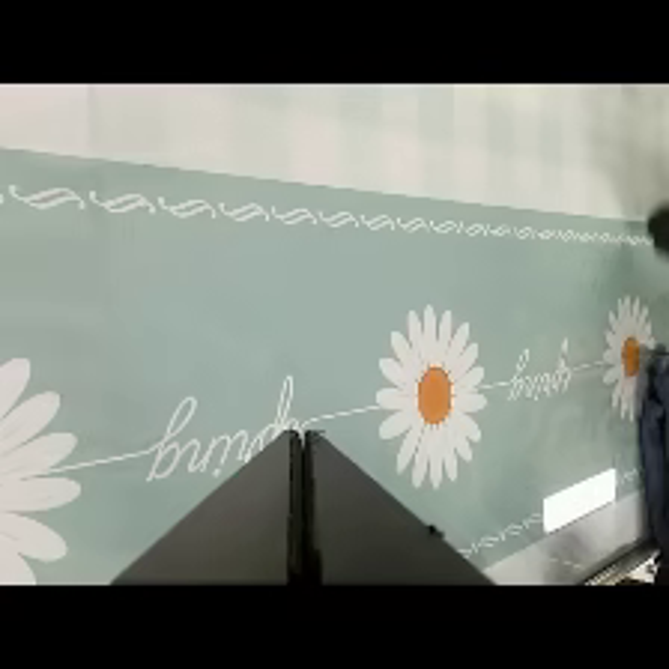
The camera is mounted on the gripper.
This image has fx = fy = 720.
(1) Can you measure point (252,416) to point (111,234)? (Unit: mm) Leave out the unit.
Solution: 116
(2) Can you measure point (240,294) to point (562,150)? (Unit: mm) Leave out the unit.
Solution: 360
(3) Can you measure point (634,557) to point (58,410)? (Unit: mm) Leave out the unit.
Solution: 583
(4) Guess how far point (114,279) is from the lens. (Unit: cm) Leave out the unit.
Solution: 31.7
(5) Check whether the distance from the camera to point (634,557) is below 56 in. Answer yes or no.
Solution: yes
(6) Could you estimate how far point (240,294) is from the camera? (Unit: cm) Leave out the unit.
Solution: 36.4
